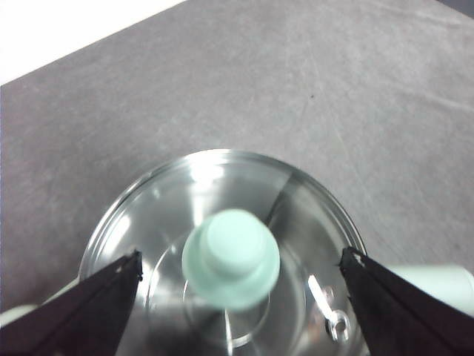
Q: Suppose the lid gets bumped rightward in the photo. Does that move it toward the centre?
A: Yes.
Q: Pulling the lid toward the side edge of the photo it's closest to: left or right?
A: Left.
